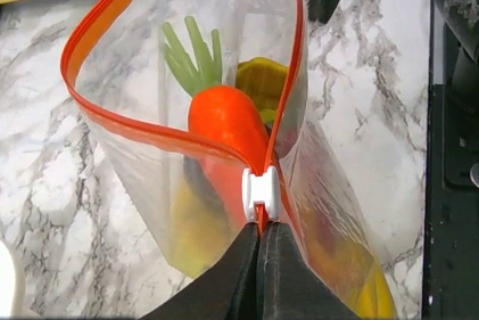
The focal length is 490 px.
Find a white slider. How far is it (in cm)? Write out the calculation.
Pixel: (259, 191)
Edge pixels: (243, 195), (279, 192)
Size in the image = √((279 − 243)² + (195 − 192)²) = 36 px
Physical size ≈ 1.0 cm
Distance = focal length × physical size / size in the image = 490 × 1.0 / 36 = 13.6 cm
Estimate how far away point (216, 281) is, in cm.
9.6
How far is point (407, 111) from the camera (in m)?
0.457
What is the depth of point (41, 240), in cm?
42.7
